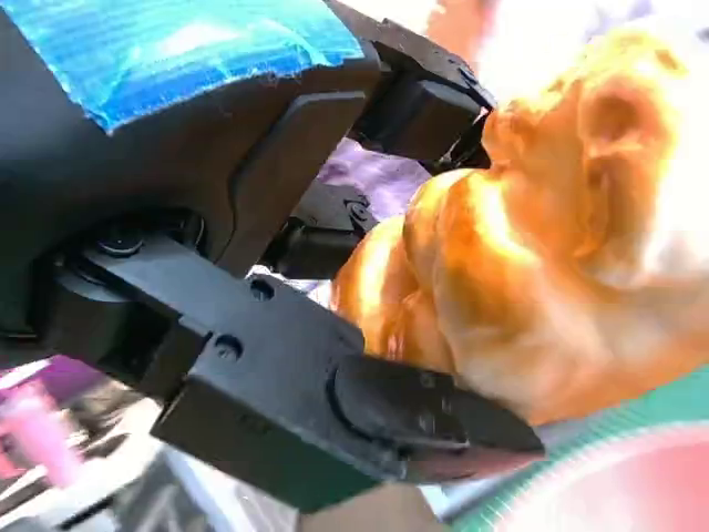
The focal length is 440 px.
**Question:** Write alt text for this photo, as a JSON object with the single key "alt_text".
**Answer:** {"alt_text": "A black robot gripper beside a shiny, lumpy golden-brown object"}

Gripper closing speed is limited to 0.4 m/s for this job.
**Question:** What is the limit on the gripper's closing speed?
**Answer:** The gripper's closing speed is limited to 0.4 m/s.

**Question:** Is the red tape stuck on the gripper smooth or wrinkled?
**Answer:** The tape is blue, and slightly wrinkled.

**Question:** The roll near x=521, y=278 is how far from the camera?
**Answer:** ~8.1 centimeters

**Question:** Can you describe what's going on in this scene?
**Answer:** A black mechanical gripper has its fingers around or right next to a glossy, golden-brown, lumpy object. A green surface and a pinkish round item are at the lower right. The background is bright and blurry, with patches of purple and pink.

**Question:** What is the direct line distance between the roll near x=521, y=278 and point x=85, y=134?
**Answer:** ~7.2 centimeters

